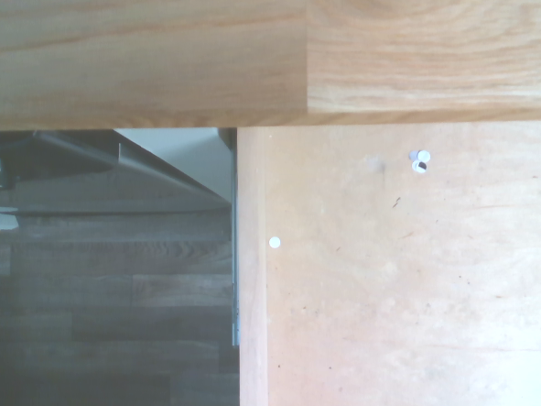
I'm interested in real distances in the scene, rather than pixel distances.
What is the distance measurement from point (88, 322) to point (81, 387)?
0.445 ft

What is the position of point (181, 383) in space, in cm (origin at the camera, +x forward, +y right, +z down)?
(117.0, -18.4, 37.5)

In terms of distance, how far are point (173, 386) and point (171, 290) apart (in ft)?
0.650

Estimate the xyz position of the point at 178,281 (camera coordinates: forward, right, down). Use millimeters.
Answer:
(1176, -193, 166)

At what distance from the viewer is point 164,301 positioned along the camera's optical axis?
1.178m

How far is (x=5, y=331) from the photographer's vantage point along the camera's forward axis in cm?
119.4

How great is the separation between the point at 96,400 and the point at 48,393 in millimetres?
104

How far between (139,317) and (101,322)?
82 mm

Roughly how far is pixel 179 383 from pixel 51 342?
28.5cm

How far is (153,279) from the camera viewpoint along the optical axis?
1180 mm

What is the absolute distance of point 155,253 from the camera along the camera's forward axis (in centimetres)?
118.0

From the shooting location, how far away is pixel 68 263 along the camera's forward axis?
119.0cm

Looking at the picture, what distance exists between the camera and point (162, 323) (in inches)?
46.35

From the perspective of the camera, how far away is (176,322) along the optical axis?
1.175 meters

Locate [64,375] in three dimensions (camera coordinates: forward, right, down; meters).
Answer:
(1.187, -0.432, 0.362)

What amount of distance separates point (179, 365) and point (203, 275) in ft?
0.629

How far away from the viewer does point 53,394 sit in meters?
1.188

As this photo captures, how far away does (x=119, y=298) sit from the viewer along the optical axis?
1.184 m
